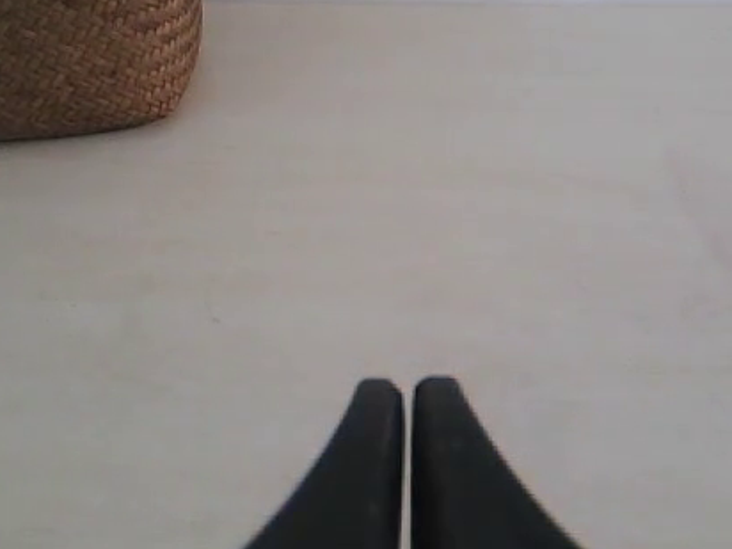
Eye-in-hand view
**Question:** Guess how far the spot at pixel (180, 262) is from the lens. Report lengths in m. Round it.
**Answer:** 0.43 m

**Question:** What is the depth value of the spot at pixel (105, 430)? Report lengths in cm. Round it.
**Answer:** 35 cm

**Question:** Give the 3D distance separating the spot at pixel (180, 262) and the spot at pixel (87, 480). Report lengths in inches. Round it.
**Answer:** 5 in

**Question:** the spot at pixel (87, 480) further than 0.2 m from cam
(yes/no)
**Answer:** yes

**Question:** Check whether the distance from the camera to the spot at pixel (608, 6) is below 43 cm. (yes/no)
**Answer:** no

